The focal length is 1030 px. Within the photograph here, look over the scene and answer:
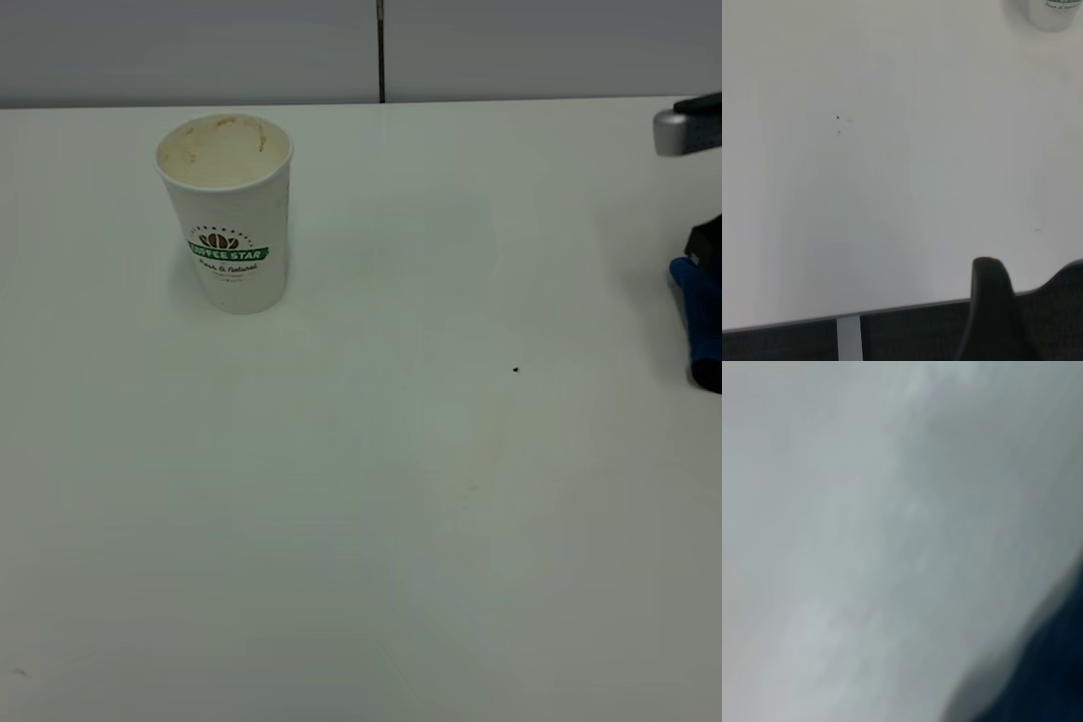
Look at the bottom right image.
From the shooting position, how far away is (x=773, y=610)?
0.158 meters

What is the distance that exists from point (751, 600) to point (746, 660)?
11 millimetres

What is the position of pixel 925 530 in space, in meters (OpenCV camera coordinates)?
(0.003, -0.002, 0.150)

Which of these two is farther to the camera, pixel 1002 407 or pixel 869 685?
pixel 869 685

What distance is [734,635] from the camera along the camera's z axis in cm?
16.1

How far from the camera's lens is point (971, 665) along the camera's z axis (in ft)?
0.520

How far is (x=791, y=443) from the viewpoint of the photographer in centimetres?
14.6

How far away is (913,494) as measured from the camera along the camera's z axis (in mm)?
147

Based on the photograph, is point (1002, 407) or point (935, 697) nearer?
point (1002, 407)

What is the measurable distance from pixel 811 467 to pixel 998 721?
0.044m

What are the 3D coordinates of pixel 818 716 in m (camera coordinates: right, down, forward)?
(-0.013, 0.027, 0.166)

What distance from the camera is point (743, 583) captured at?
15.7cm

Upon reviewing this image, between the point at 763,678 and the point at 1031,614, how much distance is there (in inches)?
1.69

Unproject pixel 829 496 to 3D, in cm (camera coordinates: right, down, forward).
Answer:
(-1.0, -0.6, 14.9)

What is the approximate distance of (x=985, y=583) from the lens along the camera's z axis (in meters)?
0.152

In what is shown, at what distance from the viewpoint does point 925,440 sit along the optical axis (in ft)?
0.469

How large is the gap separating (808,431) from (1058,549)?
0.129 ft

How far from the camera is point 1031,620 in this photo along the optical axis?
0.505 feet

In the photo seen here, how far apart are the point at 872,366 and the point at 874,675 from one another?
5.0cm

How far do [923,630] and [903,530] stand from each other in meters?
0.017
